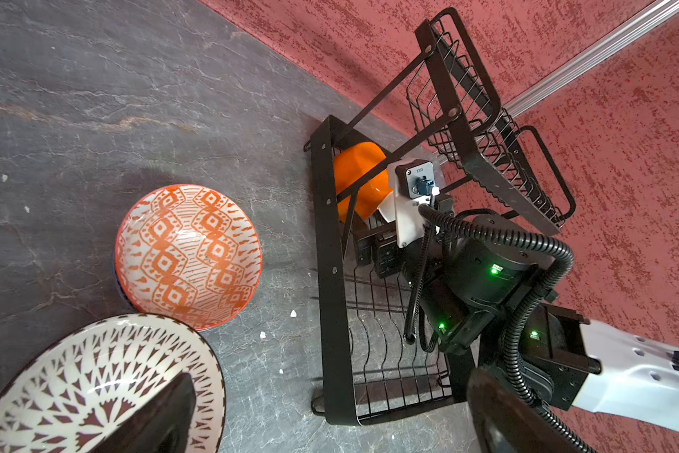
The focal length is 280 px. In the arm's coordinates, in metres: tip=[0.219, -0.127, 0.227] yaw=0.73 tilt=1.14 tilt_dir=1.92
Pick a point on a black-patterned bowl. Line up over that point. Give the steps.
Black-patterned bowl: at (69, 393)
Spot straight below the gripper: (169, 400)
Gap right in the image ≈ -0.069 m
Gap up in the image ≈ 0.003 m
Image right, in the arm's axes = (cos(yaw), sin(yaw)) = (cos(0.73), sin(0.73)) = (0.745, 0.667)
Image up, in the arm's axes = (-sin(yaw), cos(yaw)) = (-0.667, 0.745)
Move = gap right × image right + gap up × image up = -0.069 × (0.745, 0.667) + 0.003 × (-0.667, 0.745) = (-0.053, -0.044) m
Target = tip + move = (0.219, -0.127) + (-0.053, -0.044) = (0.166, -0.171) m
Length of the move = √((-0.053)² + (-0.044)²) = 0.069 m
Lined up already (within 0.02 m)? 0.069 ≥ 0.02, so no
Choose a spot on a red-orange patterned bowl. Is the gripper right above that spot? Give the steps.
Red-orange patterned bowl: at (188, 257)
Spot straight below the gripper: (169, 400)
Gap right in the image ≈ -0.020 m (as if seen from straight overhead; perspective puts the point's pixel right of the landing spot)
Gap up in the image ≈ 0.113 m
Image right, in the arm's axes = (cos(yaw), sin(yaw)) = (cos(0.73), sin(0.73)) = (0.745, 0.667)
Image up, in the arm's axes = (-sin(yaw), cos(yaw)) = (-0.667, 0.745)
Move = gap right × image right + gap up × image up = -0.020 × (0.745, 0.667) + 0.113 × (-0.667, 0.745) = (-0.090, 0.071) m
Target = tip + move = (0.219, -0.127) + (-0.090, 0.071) = (0.129, -0.056) m
Length of the move = √((-0.090)² + 0.071²) = 0.115 m
Lined up (within 0.02 m)? 0.115 ≥ 0.02, so no
